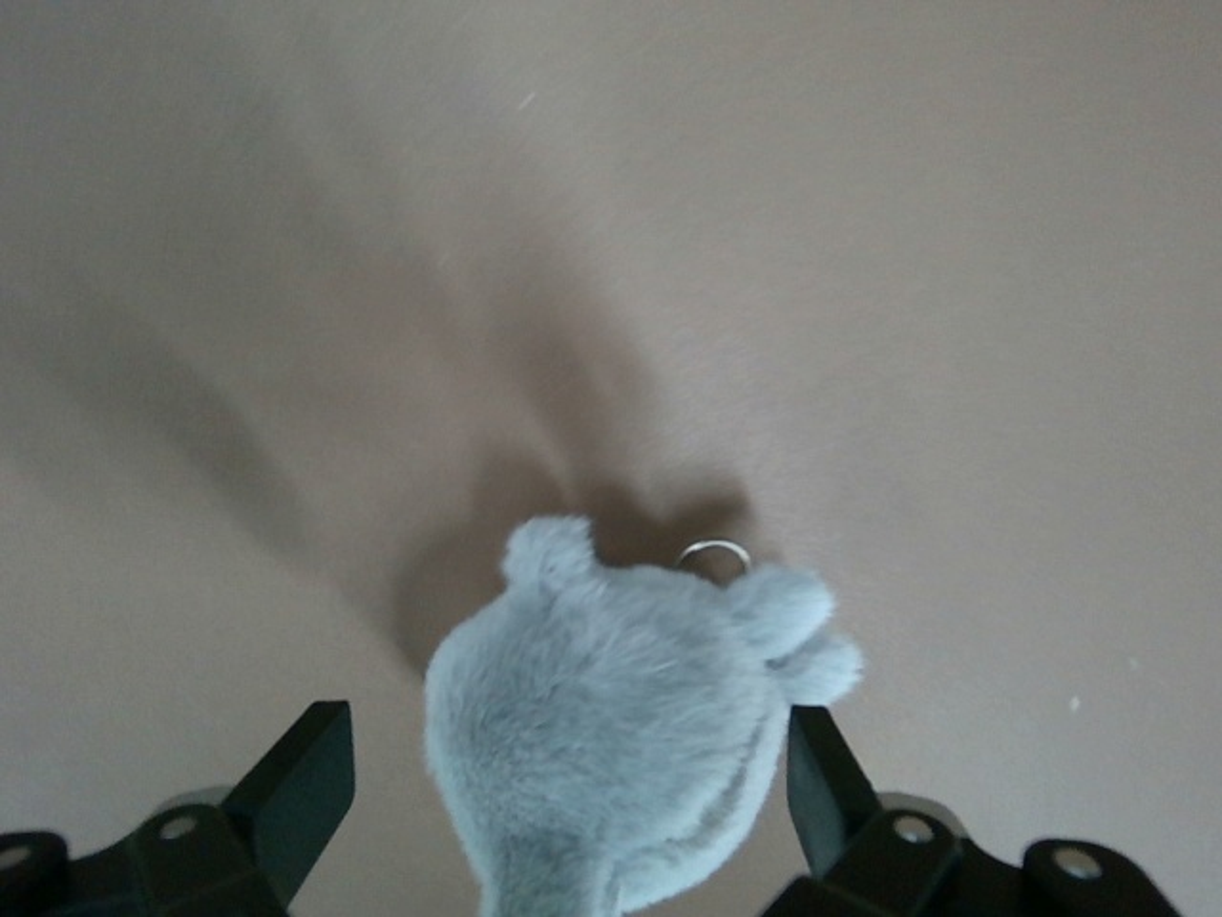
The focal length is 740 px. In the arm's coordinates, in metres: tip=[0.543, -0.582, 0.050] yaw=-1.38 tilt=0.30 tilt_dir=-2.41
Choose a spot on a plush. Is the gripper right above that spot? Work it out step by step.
Plush: at (611, 734)
Spot straight below the gripper: (570, 746)
Error right in the image ≈ 0.008 m
Error up in the image ≈ 0.007 m
Image right, in the arm's axes = (cos(yaw), sin(yaw)) = (cos(-1.38), sin(-1.38)) = (0.190, -0.982)
Image up, in the arm's axes = (-sin(yaw), cos(yaw)) = (0.982, 0.190)
Move = error right × image right + error up × image up = 0.008 × (0.190, -0.982) + 0.007 × (0.982, 0.190) = (0.008, -0.007) m
Target = tip + move = (0.543, -0.582) + (0.008, -0.007) = (0.551, -0.589) m
Distance to move = √(0.008² + (-0.007)²) = 0.011 m
Lined up (within 0.02 m)? 0.011 < 0.02, so yes
